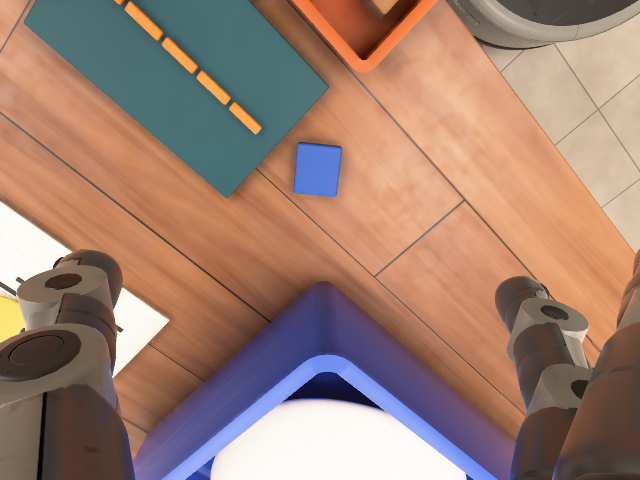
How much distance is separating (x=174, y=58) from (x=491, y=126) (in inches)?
12.83

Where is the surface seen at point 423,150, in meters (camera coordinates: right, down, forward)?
(0.112, -0.097, 0.395)

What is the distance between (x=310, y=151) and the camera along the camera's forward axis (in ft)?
1.254

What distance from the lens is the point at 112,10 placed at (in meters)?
0.332

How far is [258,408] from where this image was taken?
32.3cm

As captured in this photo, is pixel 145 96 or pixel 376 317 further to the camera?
pixel 376 317

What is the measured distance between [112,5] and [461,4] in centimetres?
80.2

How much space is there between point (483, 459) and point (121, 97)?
538 millimetres

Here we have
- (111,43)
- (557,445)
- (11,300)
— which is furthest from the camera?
(11,300)

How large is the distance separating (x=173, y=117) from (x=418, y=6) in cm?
24.9

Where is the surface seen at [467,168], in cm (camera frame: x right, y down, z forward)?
(16.3, -7.9, 40.3)

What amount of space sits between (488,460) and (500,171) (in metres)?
0.325

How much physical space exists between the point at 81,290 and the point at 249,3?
1.025 ft

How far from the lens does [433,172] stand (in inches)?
15.91

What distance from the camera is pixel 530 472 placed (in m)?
0.078

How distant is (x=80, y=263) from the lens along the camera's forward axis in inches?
5.41

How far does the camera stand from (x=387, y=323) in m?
0.481

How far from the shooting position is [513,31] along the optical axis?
81.8cm

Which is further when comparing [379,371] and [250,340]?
[250,340]

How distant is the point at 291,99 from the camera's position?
362mm

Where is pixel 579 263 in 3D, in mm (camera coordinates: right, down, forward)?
(319, 29, 450)

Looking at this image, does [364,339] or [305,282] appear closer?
[364,339]

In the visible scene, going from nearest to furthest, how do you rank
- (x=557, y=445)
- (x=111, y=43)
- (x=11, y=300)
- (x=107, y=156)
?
(x=557, y=445)
(x=111, y=43)
(x=107, y=156)
(x=11, y=300)
